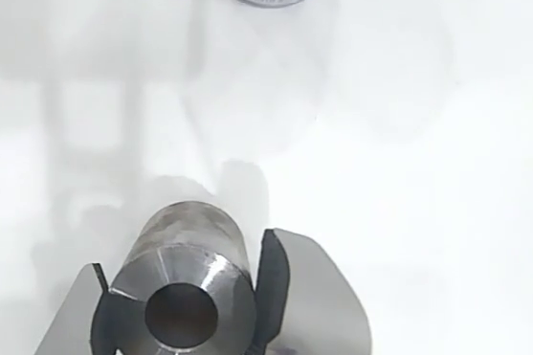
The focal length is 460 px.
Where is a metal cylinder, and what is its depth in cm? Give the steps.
Position in the image: (182, 312)
Edges: (111, 305), (250, 280)
Apparent span = √((250 − 111)² + (305 − 280)²) = 141 px
True span ≈ 3.2 cm
Distance from the camera = focal length × true span ÷ apparent span = 460 × 3.2 ÷ 141 = 10.4 cm
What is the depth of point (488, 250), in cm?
15.7
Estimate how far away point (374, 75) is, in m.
0.140
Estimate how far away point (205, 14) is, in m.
0.136
